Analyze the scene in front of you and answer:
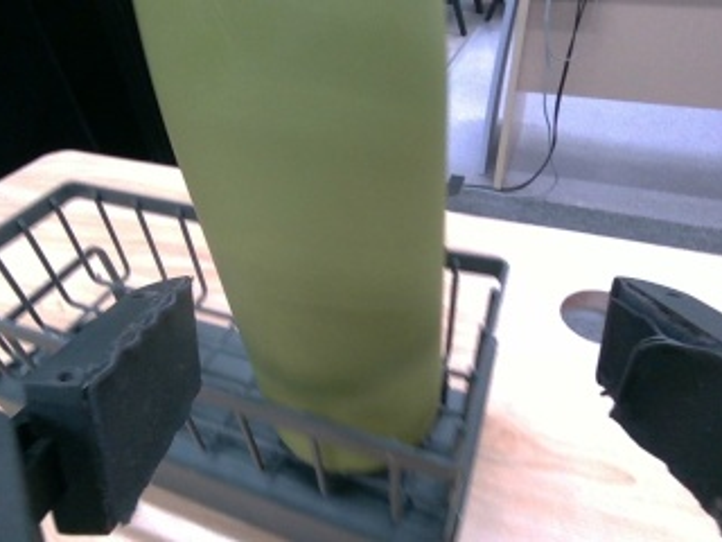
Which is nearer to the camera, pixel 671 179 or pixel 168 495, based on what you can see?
pixel 168 495

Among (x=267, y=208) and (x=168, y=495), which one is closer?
(x=267, y=208)

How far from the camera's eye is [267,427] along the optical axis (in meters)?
0.21

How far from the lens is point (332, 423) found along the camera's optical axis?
0.474 feet

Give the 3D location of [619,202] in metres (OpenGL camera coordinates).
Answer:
(0.829, 0.221, -1.573)

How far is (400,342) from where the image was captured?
14.4 centimetres

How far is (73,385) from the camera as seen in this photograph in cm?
6.1

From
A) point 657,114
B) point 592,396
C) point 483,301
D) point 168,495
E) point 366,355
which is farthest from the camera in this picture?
point 657,114

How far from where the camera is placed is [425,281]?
13.8 centimetres

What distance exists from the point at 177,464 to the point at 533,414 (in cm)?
17.3

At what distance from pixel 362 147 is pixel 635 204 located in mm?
1704

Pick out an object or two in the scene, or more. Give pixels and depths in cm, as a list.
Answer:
- green bottle (317, 215): 11.2 cm

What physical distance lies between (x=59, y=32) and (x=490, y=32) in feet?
4.73

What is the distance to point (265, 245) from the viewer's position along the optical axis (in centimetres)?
11.9

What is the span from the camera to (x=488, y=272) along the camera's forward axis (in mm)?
201

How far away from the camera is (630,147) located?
1489 millimetres

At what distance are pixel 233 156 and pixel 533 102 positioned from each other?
1554 millimetres

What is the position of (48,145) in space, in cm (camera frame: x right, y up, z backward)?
(-73.7, 29.6, -114.4)
